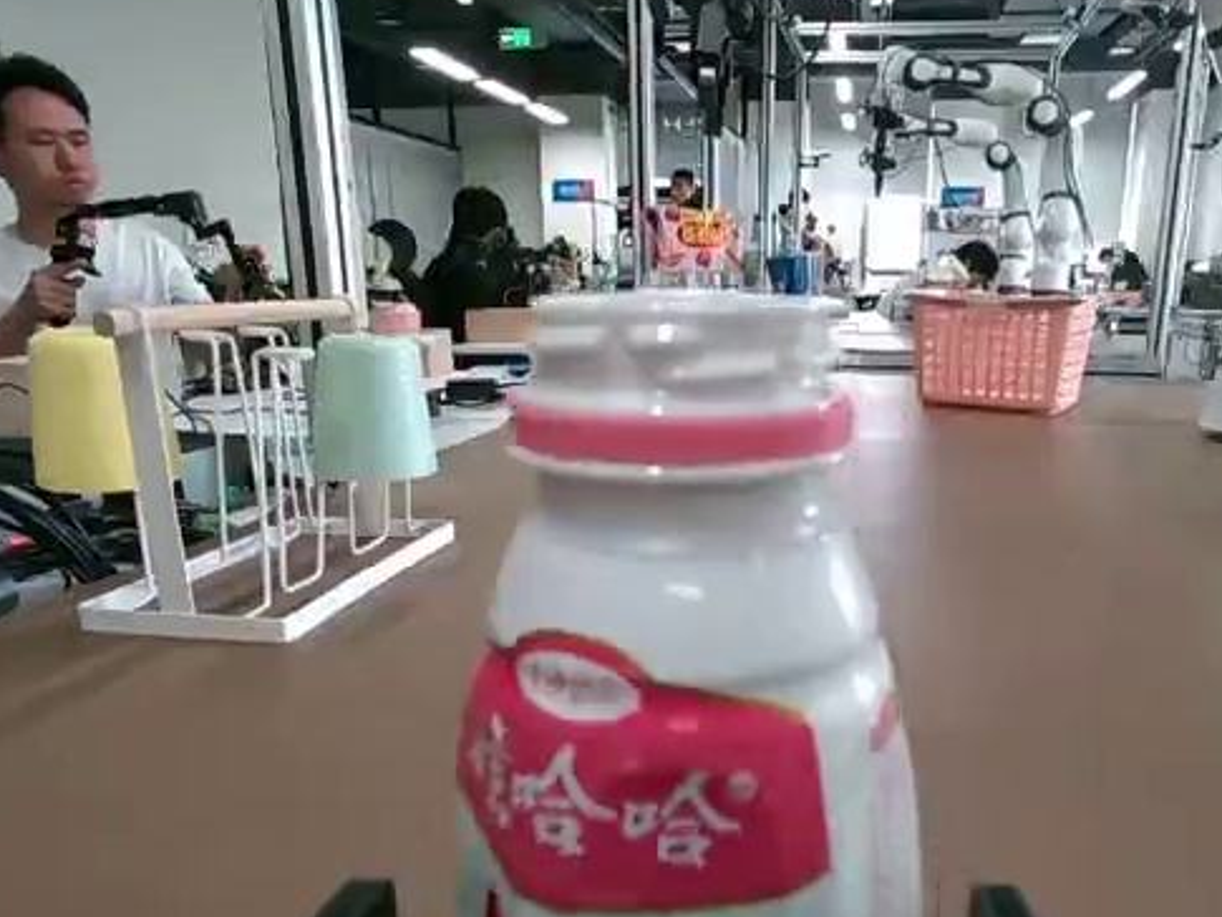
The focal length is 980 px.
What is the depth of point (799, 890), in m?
0.105
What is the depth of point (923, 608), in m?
0.608
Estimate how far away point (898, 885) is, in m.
0.121
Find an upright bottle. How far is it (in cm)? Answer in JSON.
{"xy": [681, 797], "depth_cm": 10.0}
